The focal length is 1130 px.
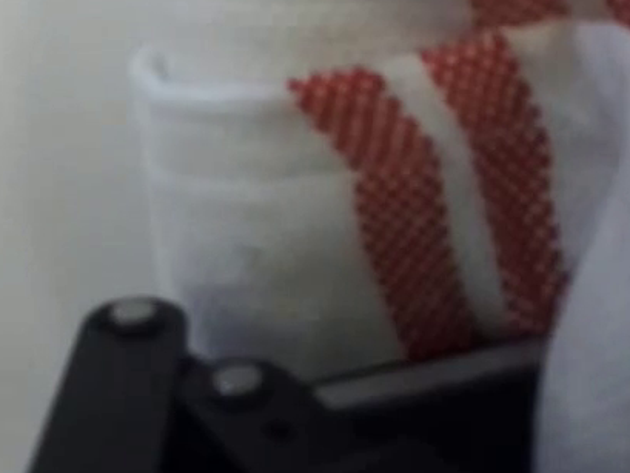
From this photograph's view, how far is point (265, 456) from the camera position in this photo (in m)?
0.108

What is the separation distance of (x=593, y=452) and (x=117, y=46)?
95 millimetres

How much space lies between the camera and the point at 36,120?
0.173 meters

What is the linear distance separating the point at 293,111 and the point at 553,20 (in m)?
0.032

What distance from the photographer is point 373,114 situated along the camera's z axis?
127mm

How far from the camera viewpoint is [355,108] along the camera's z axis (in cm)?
12.7

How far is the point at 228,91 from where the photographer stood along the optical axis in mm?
127

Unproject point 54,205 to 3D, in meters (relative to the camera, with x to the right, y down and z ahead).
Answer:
(-0.040, -0.005, 0.175)

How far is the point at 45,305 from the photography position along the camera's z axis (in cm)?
17.8

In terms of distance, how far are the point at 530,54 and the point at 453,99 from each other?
1.0cm

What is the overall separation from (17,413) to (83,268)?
26mm

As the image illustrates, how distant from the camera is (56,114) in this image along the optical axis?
17.2cm

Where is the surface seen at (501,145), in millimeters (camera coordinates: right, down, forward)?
(22, -11, 130)

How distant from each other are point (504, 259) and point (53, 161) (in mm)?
75

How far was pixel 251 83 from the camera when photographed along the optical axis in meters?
0.128

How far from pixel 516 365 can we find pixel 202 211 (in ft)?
0.135

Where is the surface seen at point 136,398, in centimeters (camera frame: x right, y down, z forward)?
(-1.8, 1.6, 11.7)

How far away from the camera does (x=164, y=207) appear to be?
137 mm
